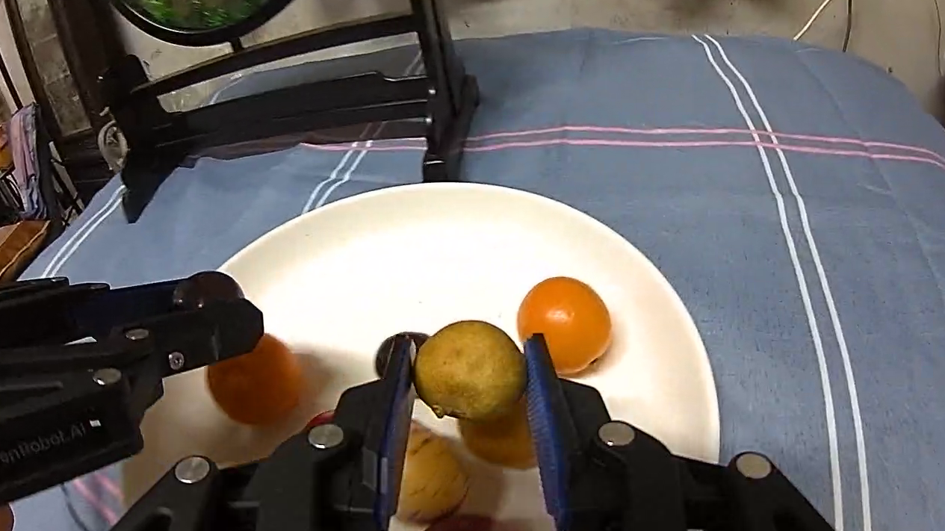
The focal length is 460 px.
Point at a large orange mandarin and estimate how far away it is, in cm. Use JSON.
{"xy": [559, 309], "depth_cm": 17.1}
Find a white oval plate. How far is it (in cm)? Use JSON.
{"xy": [364, 268], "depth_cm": 24.5}
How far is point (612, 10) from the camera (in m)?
0.832
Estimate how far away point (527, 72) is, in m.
0.395
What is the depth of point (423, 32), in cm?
29.1
